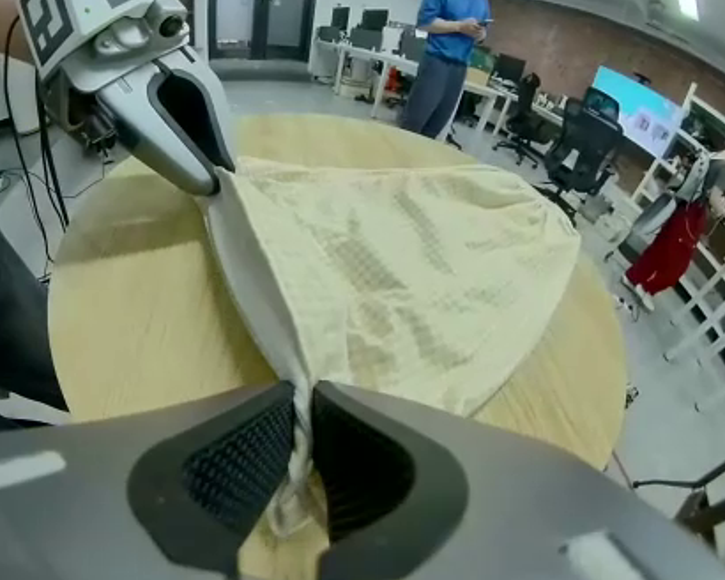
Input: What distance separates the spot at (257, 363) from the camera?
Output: 14.2cm
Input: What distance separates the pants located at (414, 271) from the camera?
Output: 18.7cm
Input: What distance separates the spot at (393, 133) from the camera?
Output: 43.1cm
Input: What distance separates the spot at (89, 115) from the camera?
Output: 9.9cm
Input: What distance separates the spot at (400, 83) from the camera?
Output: 351.9cm
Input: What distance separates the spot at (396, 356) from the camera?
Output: 15.5cm
